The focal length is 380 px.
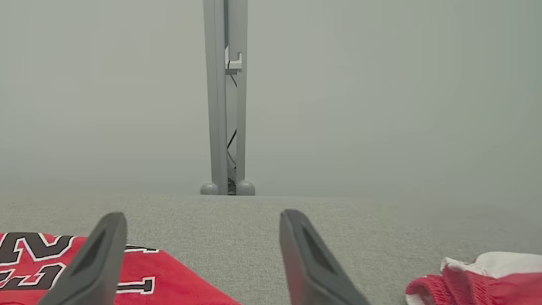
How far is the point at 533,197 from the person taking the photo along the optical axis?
855 millimetres

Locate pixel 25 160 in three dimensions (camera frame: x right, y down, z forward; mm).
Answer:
(-525, 14, 746)

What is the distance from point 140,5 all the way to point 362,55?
39.9 cm

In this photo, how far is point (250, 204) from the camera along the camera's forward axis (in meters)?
0.487

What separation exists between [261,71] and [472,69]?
366 millimetres

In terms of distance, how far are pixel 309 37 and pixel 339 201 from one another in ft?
1.095

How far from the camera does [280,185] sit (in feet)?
2.706

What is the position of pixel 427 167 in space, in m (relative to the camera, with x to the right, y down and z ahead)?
(0.302, 0.032, 0.820)

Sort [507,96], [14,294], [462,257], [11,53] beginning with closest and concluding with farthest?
[14,294] → [462,257] → [11,53] → [507,96]

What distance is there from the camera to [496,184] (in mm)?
840

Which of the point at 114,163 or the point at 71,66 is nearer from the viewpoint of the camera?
the point at 71,66

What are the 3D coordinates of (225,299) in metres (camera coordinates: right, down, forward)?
(-0.030, 0.098, 0.247)

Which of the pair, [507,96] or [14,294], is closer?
[14,294]

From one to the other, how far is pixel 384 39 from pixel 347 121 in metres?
0.153

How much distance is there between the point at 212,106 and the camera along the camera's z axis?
0.745 metres

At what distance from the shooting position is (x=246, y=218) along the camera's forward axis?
1.457 ft

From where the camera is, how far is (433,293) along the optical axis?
11.98 inches

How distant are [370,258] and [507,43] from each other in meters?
0.539

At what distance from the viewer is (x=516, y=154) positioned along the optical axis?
0.817 meters

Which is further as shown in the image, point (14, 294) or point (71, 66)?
point (71, 66)

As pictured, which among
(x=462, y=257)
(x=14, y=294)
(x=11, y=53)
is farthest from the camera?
(x=11, y=53)

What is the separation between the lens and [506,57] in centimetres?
74.3

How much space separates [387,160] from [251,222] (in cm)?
45.2
